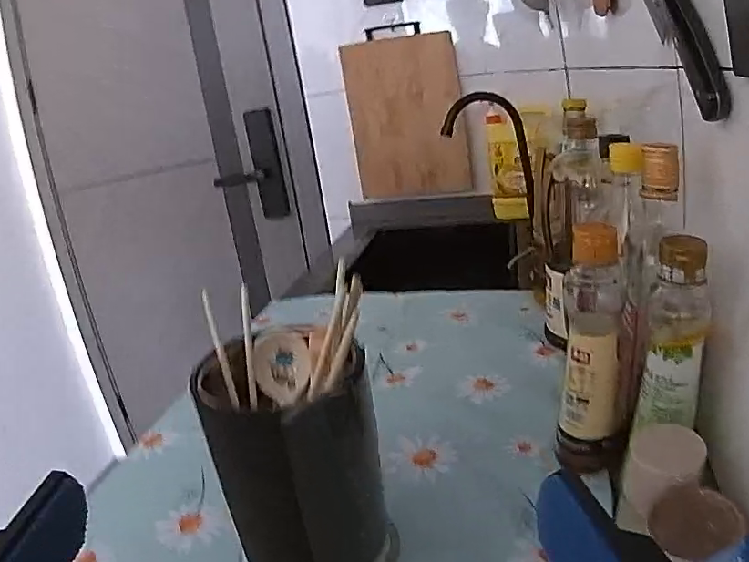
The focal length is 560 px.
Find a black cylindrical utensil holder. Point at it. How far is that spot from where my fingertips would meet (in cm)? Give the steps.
Where the fingertips would meet: at (312, 476), depth ≈ 12.9 cm
Black cylindrical utensil holder: at (302, 468), depth ≈ 30.6 cm
Forward = object depth - fingertip depth = 30.6 - 12.9 = 17.7 cm
Right of the fingertips ≈ -0.4 cm
Down from the fingertips ≈ 4.5 cm
Total distance = sqrt(forward^2 + right^2 + down^2) = sqrt(17.7^2 + (-0.4)^2 + 4.5^2) = 18.3 cm
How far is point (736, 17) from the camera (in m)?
0.20
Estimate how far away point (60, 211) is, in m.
1.63
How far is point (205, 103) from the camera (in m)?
1.34
